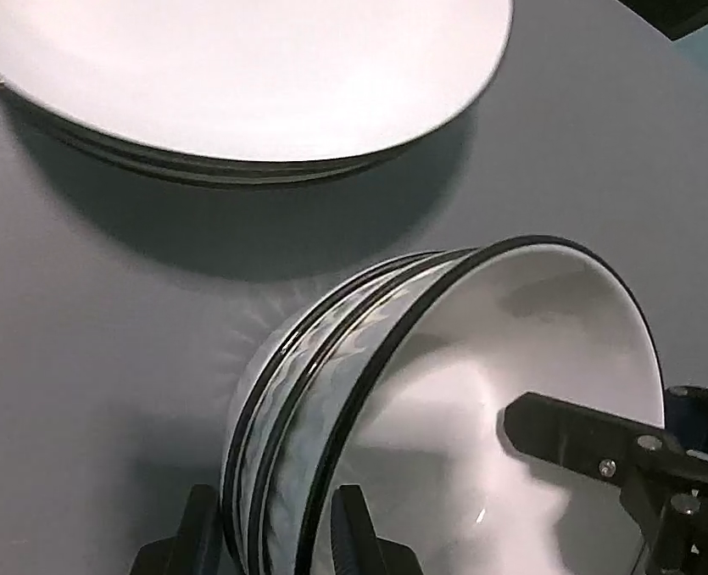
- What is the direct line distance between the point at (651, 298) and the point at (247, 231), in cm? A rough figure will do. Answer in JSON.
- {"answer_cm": 21}
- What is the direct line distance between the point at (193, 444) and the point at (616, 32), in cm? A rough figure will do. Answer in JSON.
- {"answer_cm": 30}
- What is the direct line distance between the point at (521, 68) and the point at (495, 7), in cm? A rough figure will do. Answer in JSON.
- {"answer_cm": 6}
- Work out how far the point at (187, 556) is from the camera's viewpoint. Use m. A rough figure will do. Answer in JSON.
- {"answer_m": 0.08}
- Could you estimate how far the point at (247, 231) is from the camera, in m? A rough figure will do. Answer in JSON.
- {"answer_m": 0.16}
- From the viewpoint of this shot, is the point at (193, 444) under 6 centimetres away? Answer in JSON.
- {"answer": false}
